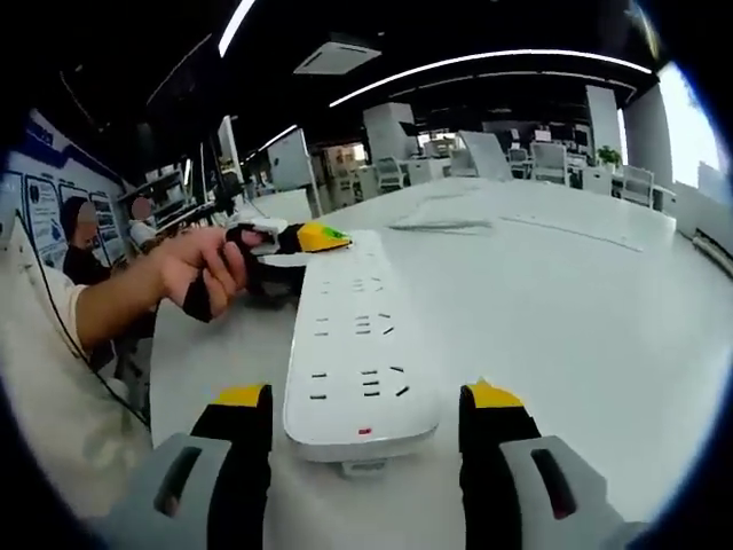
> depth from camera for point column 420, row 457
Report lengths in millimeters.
97
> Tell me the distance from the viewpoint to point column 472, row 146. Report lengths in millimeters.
1087
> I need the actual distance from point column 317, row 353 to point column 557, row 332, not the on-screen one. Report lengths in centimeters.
17.9
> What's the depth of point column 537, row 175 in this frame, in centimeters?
204.5
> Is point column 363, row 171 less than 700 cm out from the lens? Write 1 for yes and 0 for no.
1
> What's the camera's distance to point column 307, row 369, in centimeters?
11.8
